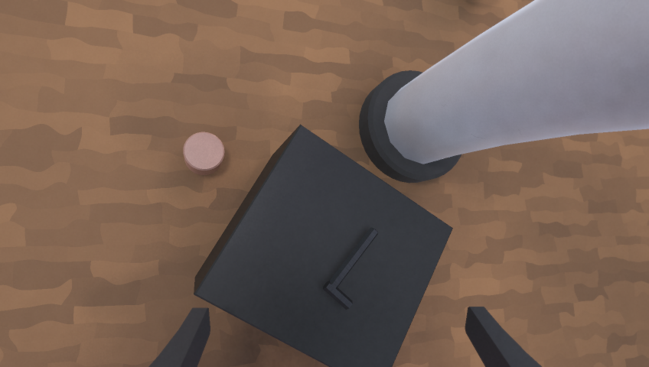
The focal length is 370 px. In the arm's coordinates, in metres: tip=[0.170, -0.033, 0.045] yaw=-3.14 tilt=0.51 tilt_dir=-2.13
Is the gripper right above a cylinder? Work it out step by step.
Cylinder: pixel (203, 153)
Where the gripper would land: (301, 296)
Gap right in the image ≈ -0.049 m
Gap up in the image ≈ 0.082 m
Image right, in the arm's axes = (cos(yaw), sin(yaw)) = (cos(-3.14), sin(-3.14)) = (-1.000, -0.002)
Image up, in the arm's axes = (-sin(yaw), cos(yaw)) = (0.002, -1.000)
Move = gap right × image right + gap up × image up = -0.049 × (-1.000, -0.002) + 0.082 × (0.002, -1.000) = (0.049, -0.082) m
New position = tip + move = (0.170, -0.033) + (0.049, -0.082) = (0.219, -0.115) m
Length of the move = √(0.049² + (-0.082)²) = 0.096 m
Lined up (within 0.02 m)? 0.096 ≥ 0.02, so no
